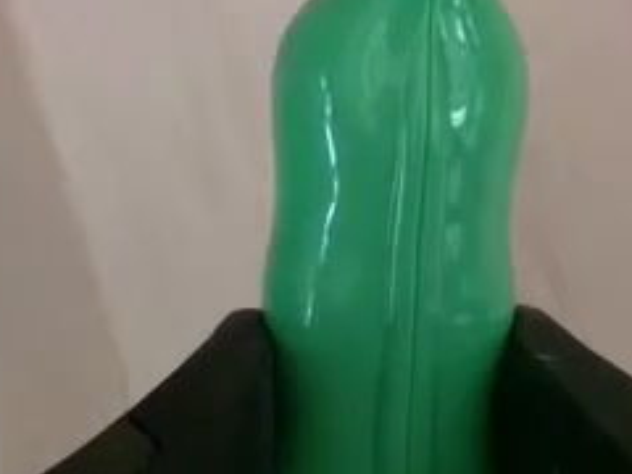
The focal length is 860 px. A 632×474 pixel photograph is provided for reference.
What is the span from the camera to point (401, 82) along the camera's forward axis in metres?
0.087

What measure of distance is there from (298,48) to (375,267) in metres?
0.025

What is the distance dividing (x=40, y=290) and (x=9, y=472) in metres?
0.040

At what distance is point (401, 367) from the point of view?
0.092 m

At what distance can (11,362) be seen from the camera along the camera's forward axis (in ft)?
0.608

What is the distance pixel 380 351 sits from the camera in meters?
0.091

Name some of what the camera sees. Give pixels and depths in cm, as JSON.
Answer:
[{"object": "glossy green toy pepper", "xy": [396, 246], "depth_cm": 8.9}]

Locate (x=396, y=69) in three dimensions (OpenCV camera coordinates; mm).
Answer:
(8, -17, 87)

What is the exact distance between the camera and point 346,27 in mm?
88

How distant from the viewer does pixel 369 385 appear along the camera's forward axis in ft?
0.303

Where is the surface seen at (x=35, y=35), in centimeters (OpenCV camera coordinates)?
(-6.1, -4.4, 18.3)

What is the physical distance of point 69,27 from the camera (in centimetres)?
18.1

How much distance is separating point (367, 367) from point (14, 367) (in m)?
0.118

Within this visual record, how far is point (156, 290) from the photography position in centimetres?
17.9

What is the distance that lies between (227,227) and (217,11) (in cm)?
4.5

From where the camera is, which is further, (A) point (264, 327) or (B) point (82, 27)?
(B) point (82, 27)

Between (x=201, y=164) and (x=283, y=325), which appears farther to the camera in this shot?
(x=201, y=164)
